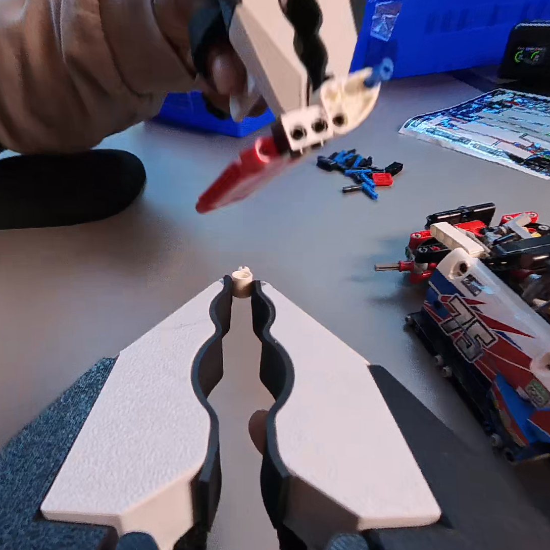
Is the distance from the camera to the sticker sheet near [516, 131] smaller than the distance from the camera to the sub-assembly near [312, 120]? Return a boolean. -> false
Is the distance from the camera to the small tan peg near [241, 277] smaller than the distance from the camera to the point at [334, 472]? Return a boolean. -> false
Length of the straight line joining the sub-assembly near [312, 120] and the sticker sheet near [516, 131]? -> roughly 405 mm
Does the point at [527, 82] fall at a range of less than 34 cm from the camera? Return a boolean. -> false
